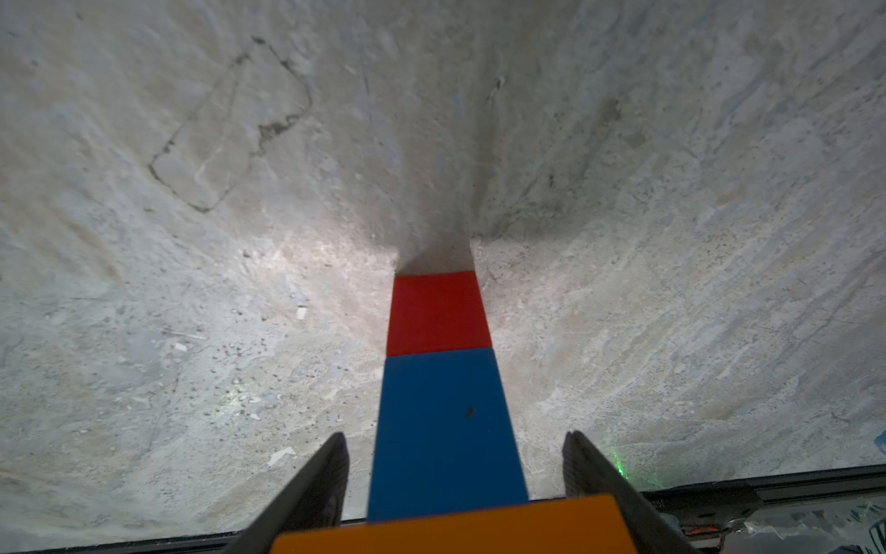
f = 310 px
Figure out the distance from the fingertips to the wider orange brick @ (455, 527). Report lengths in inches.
1.6 inches

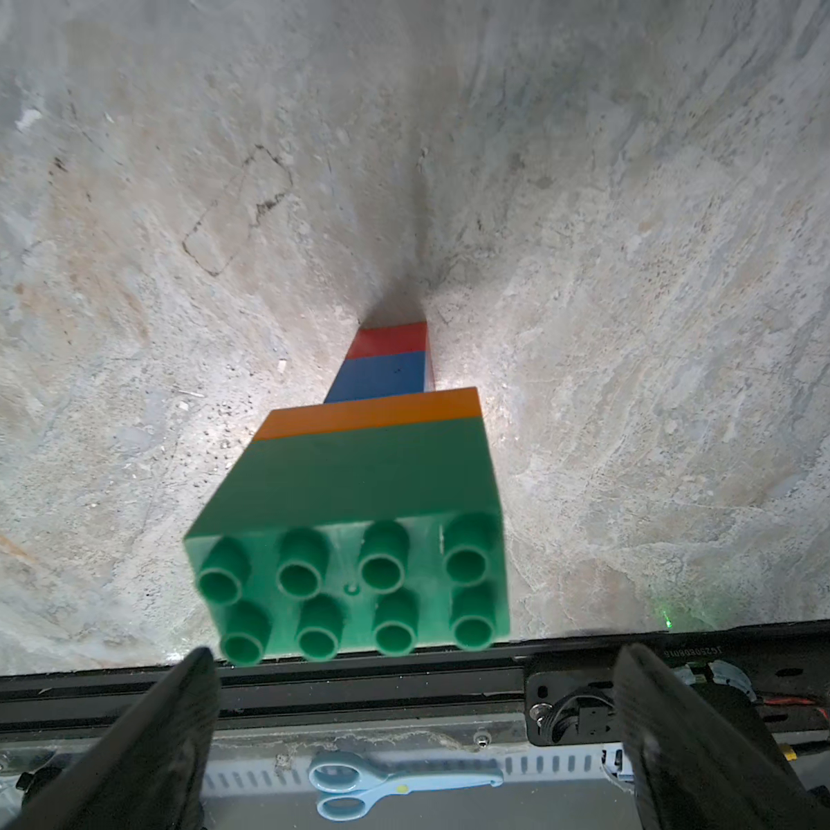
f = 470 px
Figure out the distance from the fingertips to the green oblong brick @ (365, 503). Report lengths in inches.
1.4 inches

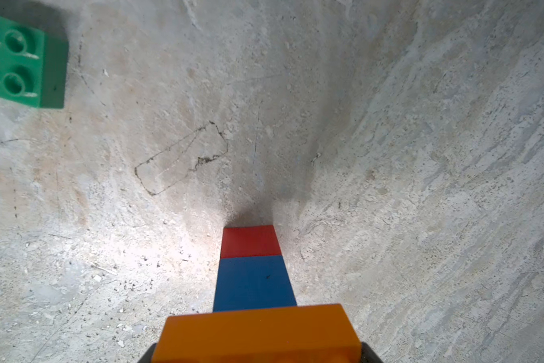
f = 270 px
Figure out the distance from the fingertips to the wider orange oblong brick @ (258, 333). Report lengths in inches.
0.6 inches

